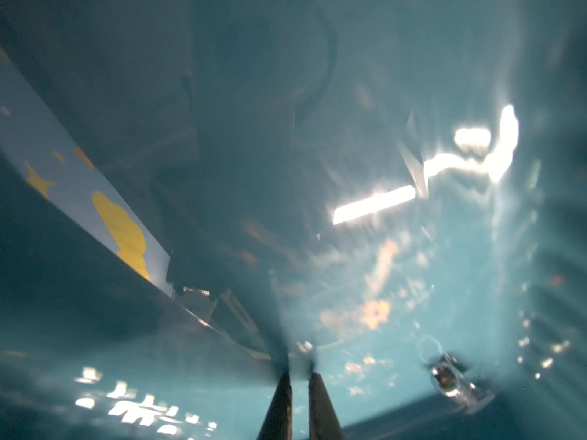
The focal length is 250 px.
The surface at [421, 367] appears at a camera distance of 10.2 cm.
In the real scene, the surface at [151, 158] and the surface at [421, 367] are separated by 12.0 cm, point to point.
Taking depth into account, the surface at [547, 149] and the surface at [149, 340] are 10.7 cm apart.
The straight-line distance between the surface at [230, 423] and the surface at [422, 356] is 9.0 cm.
